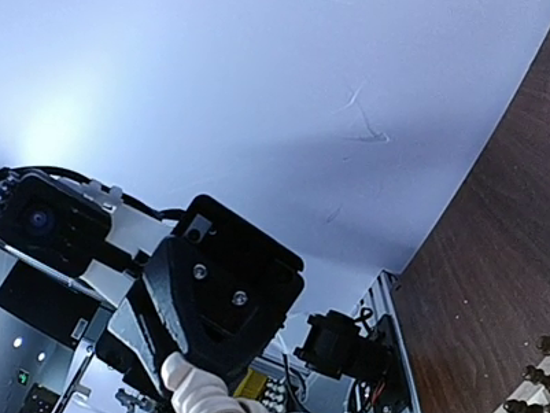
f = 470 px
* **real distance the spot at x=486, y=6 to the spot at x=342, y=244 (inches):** 18.7
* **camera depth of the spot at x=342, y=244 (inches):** 32.2
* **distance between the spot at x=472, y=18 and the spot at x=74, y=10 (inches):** 25.2
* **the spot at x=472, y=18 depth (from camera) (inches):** 25.9
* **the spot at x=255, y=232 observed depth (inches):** 8.9
